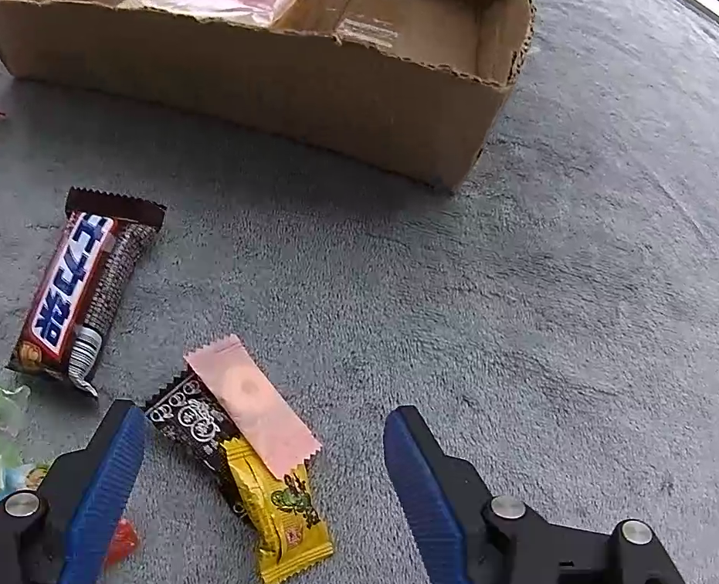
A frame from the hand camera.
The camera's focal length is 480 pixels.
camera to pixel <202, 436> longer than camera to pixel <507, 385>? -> no
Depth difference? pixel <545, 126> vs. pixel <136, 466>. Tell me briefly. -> Roughly 13.4 cm farther from the camera.
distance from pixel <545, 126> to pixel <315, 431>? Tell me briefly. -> Somewhere around 19.2 cm.
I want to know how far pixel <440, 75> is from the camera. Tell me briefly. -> The depth is 14.3 cm.
